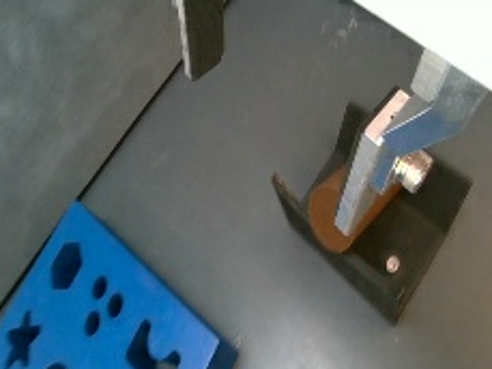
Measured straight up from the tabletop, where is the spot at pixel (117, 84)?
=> 1.5 inches
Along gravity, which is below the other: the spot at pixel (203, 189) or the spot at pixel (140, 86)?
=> the spot at pixel (203, 189)
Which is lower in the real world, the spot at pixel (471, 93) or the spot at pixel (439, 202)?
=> the spot at pixel (439, 202)
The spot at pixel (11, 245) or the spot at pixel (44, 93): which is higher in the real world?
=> the spot at pixel (44, 93)
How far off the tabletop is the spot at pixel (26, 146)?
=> 2.6 inches
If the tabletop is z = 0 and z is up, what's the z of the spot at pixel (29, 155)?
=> 2.4 inches
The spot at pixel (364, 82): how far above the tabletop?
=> 0.0 inches
